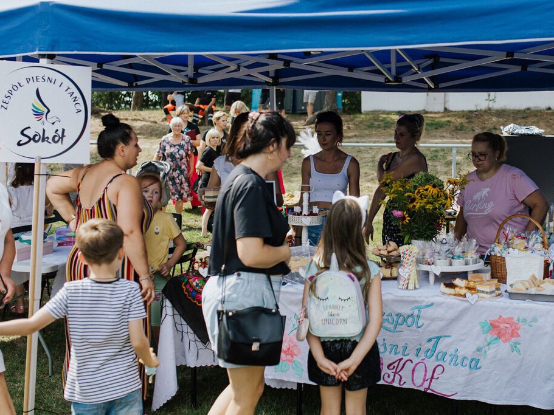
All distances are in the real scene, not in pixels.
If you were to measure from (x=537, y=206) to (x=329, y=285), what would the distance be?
1810 millimetres

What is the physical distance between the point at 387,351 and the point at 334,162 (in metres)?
1.66

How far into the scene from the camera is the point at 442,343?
2.94 meters

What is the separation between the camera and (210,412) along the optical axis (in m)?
2.54

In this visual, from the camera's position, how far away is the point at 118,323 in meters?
2.25

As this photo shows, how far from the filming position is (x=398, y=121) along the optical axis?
181 inches

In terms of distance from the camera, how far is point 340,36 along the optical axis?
261 centimetres

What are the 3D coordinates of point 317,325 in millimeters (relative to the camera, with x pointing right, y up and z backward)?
(168, -488, -2464)

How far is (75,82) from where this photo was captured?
2815 mm

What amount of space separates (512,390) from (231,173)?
1.73 m

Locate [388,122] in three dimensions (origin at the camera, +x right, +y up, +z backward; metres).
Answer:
(2.86, 2.19, -15.35)

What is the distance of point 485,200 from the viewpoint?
12.2ft

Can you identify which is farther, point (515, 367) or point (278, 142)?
point (515, 367)

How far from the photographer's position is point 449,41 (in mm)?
2482

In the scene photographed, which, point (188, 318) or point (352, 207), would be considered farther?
point (188, 318)

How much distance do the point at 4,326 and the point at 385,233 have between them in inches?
115

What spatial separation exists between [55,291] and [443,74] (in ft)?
12.9

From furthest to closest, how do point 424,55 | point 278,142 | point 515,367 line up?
point 424,55 → point 515,367 → point 278,142

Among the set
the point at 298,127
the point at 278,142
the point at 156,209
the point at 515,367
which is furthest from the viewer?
the point at 298,127

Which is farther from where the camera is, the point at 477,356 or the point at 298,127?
the point at 298,127

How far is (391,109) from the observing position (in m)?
16.8

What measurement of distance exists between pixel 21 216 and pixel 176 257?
70.4 inches

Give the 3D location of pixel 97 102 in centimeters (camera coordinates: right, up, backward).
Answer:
(-709, 414, -2372)
